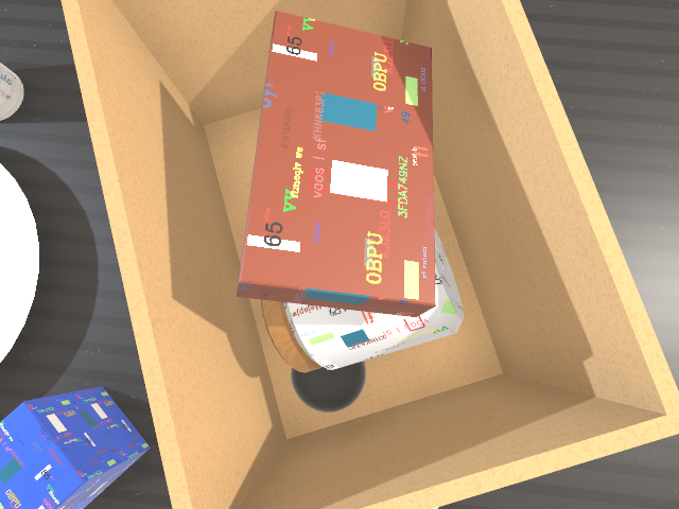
Q: Work out how far the box located at (343, 173) is from the point at (341, 388). Use centimetres.
A: approximately 16.2 centimetres
Q: Of the two, the box located at (343, 173) and the point at (44, 499), which is closest to the camera?
A: the box located at (343, 173)
Q: What is the depth value of the point at (341, 388)? Use centimetres.
A: approximately 33.1 centimetres
